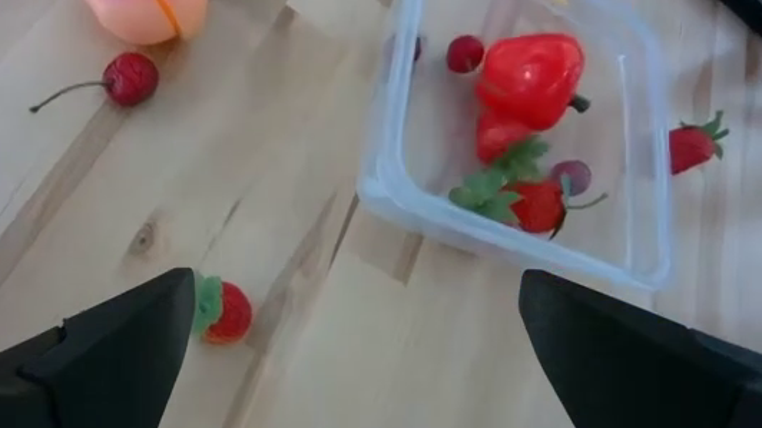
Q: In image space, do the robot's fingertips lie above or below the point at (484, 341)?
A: In the shot, the robot's fingertips are above the point at (484, 341).
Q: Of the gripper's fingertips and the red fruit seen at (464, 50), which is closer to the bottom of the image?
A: The gripper's fingertips are closer to the bottom edge than the red fruit seen at (464, 50).
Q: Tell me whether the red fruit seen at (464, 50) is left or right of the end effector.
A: I'd say right.
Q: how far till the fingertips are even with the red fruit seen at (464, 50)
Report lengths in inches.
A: Approximately 8 in.
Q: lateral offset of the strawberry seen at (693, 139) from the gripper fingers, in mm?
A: Looks like 269 mm right.
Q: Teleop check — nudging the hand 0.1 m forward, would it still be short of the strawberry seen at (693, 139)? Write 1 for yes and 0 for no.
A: 1
